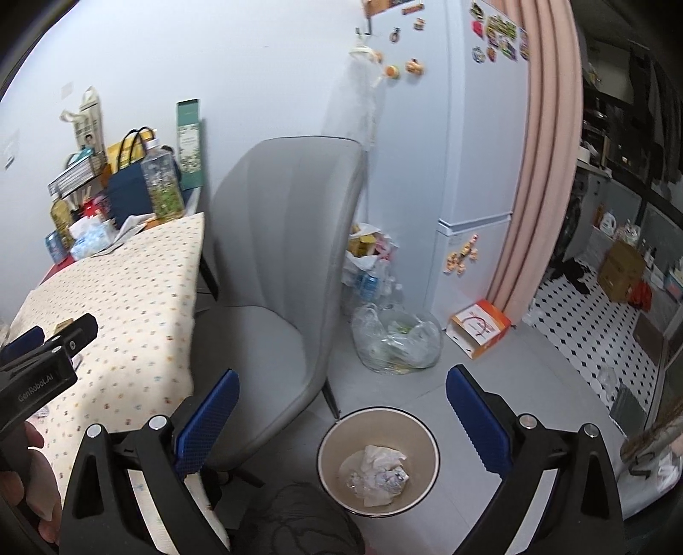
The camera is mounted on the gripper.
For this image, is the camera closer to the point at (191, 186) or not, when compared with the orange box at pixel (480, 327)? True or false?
true

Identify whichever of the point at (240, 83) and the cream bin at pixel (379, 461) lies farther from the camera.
the point at (240, 83)

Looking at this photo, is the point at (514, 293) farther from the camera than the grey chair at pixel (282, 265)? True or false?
true

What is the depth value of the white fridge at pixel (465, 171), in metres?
0.694 metres

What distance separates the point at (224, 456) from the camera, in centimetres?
41.2 centimetres

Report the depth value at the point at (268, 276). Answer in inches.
26.7 inches

